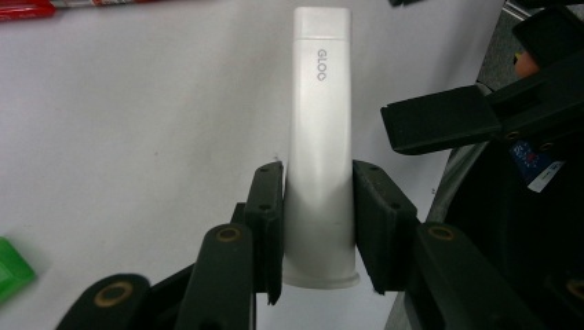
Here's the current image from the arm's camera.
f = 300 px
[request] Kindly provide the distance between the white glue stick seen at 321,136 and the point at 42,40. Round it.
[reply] About 15 centimeters, straight-line.
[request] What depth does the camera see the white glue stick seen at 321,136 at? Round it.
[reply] It's about 8 centimeters away.
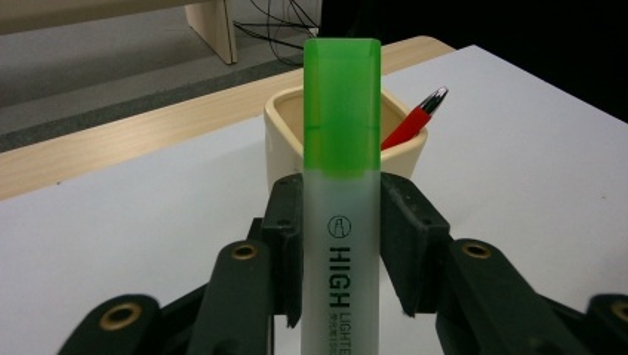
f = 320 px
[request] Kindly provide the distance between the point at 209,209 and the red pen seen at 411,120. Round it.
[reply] About 19 centimeters, straight-line.
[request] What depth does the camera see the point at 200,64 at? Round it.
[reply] It's about 171 centimeters away.
